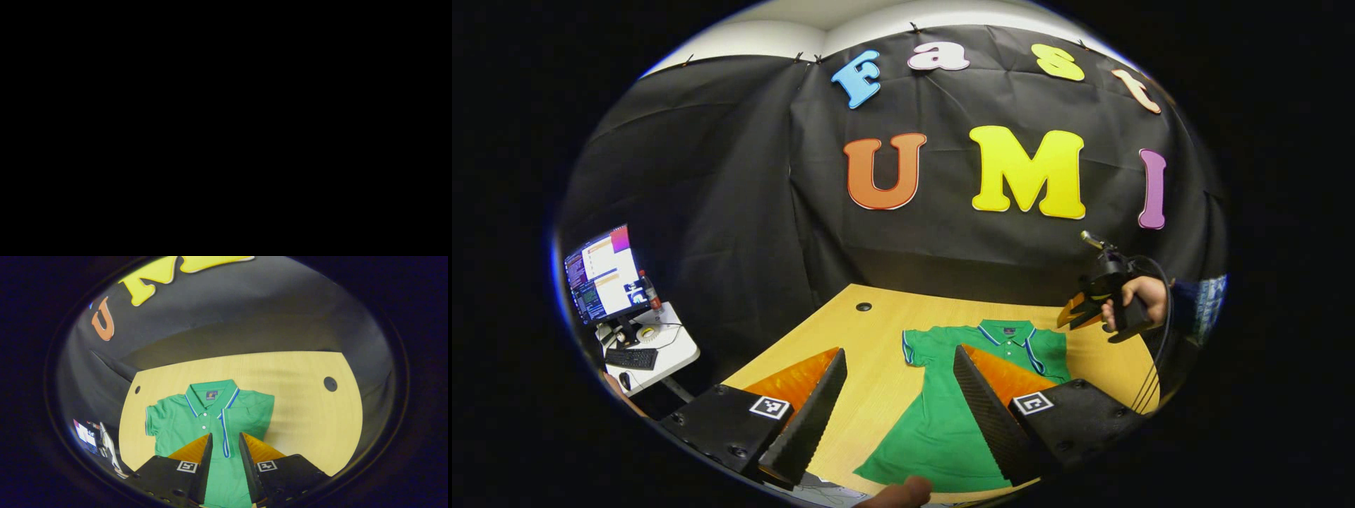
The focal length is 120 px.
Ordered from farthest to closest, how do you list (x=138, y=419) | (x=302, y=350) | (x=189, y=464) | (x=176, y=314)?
(x=138, y=419), (x=302, y=350), (x=176, y=314), (x=189, y=464)

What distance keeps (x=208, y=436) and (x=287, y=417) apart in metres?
0.21

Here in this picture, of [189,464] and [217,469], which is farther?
[217,469]

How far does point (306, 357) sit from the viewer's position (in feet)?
0.99

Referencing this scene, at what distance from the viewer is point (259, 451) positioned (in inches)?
3.54

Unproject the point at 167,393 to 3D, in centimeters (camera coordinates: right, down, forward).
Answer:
(-23.0, 3.6, 40.6)

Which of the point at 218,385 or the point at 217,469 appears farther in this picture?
the point at 218,385

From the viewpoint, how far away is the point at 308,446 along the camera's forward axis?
18.2cm

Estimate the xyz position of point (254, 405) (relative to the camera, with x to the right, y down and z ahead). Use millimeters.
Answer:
(78, 59, 283)

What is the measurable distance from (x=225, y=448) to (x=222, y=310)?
37.3cm

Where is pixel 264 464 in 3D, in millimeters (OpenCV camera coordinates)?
(30, 69, 60)

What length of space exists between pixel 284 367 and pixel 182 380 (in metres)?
0.37

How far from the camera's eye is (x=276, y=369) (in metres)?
0.32

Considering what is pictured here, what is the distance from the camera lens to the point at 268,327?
0.24 meters

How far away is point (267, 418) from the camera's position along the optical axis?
255 mm

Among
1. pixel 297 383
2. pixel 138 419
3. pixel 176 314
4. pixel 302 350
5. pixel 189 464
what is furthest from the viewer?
pixel 138 419

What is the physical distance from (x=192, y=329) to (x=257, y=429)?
35.2 cm

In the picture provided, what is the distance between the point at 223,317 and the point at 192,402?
293 mm

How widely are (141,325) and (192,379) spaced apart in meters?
0.30

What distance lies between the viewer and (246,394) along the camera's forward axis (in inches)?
12.08

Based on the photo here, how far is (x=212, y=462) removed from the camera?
23.2 cm

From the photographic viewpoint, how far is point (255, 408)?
277mm

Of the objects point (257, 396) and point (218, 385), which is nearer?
point (257, 396)
